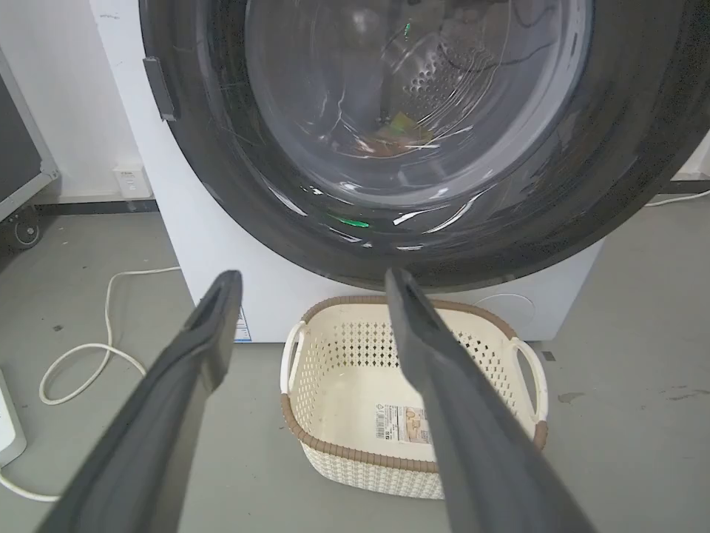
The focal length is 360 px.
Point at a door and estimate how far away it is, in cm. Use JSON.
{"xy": [646, 147], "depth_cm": 33.9}
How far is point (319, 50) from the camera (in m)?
0.403
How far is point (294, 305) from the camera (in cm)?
59.5
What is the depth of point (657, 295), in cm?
71.5
